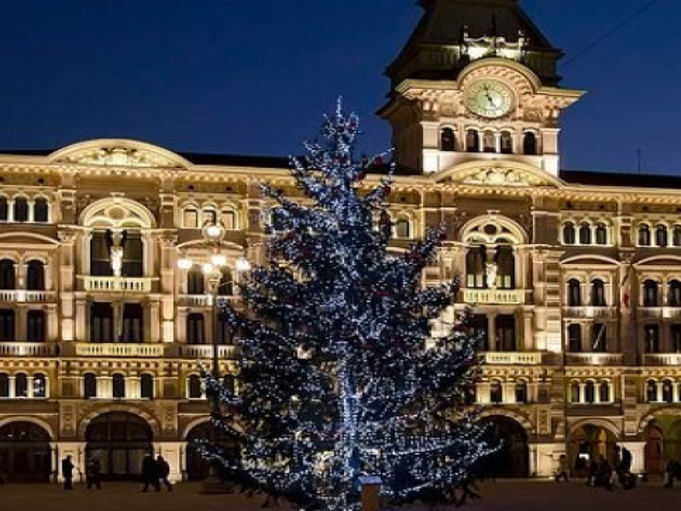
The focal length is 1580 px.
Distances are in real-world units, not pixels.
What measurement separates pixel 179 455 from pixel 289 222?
36558 millimetres

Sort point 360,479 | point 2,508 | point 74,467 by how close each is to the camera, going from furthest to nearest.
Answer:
1. point 74,467
2. point 2,508
3. point 360,479

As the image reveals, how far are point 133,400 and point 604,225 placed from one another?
24531 millimetres

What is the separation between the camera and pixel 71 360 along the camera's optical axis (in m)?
69.1

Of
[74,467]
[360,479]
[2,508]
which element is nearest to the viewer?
[360,479]

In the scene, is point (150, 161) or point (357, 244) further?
point (150, 161)

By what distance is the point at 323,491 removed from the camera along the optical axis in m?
34.8

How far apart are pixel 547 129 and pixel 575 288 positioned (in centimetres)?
797

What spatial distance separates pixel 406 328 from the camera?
35.3 metres

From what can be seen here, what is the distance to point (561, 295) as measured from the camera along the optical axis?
249ft

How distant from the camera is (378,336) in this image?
1367 inches

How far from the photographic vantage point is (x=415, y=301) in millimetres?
35567

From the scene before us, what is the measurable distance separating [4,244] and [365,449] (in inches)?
1486

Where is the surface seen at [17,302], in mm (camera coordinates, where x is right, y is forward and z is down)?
(-14112, 69172, 2064)

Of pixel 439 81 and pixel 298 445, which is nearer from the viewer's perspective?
pixel 298 445

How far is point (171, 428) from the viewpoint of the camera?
7019 centimetres

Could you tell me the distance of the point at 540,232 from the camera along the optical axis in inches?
2971

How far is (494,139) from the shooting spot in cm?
7688

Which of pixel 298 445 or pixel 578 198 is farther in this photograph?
pixel 578 198

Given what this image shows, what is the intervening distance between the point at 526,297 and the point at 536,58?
12732mm

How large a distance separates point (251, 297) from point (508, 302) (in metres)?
40.9

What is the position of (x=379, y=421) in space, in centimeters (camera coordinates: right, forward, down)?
(87, 3487, 365)

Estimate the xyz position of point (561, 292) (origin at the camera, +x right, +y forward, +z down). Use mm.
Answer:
(10638, 75990, 1795)
